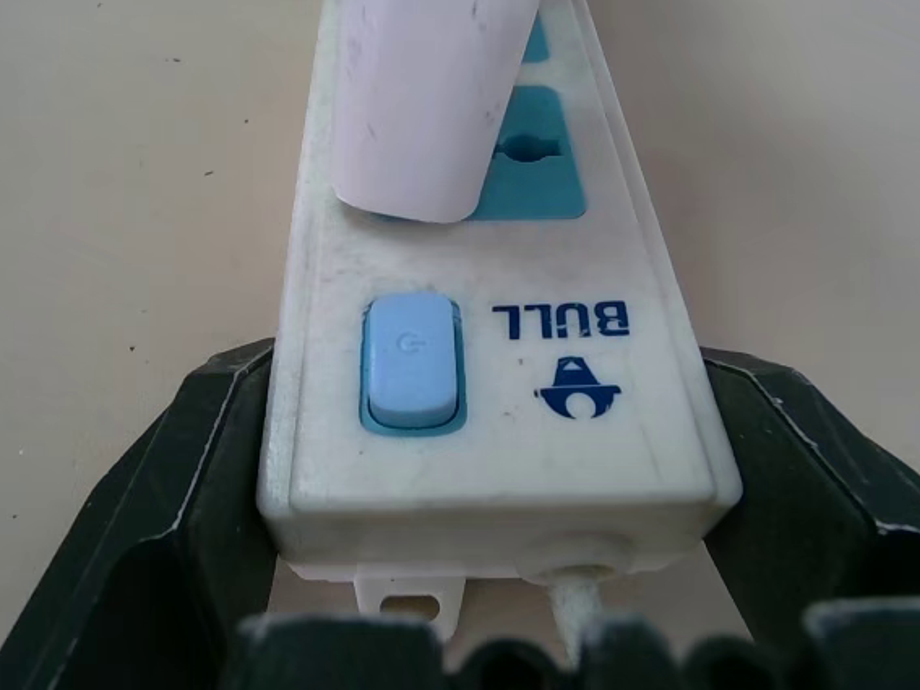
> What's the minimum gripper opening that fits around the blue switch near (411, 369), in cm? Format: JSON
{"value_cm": 1.1}
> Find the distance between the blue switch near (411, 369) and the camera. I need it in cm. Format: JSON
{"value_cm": 7.8}
